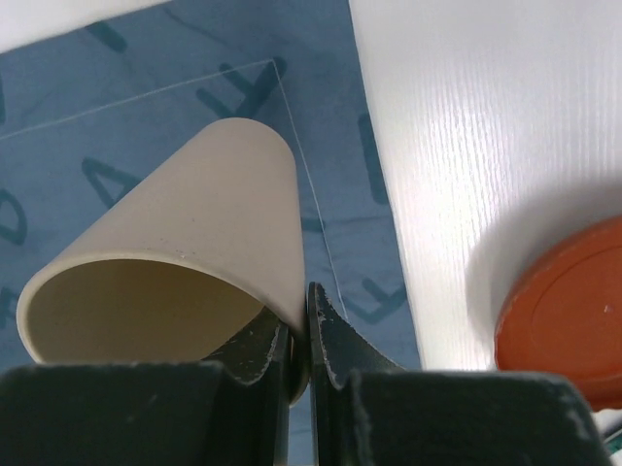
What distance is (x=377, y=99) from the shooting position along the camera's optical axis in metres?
0.238

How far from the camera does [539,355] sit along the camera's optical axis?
0.952 feet

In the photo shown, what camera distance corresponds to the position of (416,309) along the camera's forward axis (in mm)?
295

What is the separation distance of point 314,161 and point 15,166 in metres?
0.226

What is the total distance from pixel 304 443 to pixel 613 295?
0.944 ft

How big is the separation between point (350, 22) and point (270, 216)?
151mm

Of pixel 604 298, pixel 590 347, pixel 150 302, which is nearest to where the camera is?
pixel 150 302

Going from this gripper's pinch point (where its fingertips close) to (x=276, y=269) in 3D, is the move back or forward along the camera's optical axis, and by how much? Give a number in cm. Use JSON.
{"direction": "back", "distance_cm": 3.5}

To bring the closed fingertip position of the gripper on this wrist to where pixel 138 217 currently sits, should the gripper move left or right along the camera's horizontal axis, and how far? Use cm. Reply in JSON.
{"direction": "left", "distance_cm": 4.6}

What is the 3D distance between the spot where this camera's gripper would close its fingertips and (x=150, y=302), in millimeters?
63

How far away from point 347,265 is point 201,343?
147mm

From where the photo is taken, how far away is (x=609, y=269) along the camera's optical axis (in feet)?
0.825

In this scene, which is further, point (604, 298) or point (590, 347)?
point (590, 347)

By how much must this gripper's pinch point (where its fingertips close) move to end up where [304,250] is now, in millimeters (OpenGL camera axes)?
(-1, 9, -134)

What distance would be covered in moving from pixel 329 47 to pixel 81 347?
0.202 metres

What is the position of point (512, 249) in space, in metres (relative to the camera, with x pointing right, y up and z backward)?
(0.142, -0.009, -0.267)

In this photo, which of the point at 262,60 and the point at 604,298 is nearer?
the point at 262,60

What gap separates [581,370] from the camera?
29.7 cm

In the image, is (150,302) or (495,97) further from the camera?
(495,97)

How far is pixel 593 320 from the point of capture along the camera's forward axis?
275 mm

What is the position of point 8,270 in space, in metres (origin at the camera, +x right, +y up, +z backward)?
(-0.259, -0.029, -0.322)

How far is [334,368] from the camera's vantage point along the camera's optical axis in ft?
0.235

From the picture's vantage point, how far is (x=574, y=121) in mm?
230

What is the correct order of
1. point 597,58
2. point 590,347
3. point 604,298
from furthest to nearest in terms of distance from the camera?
point 590,347 > point 604,298 > point 597,58

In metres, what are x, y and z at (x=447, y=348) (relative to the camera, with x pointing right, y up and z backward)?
(0.110, -0.090, -0.306)

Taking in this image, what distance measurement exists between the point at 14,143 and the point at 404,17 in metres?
0.284

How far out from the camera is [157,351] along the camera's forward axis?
14.7 cm
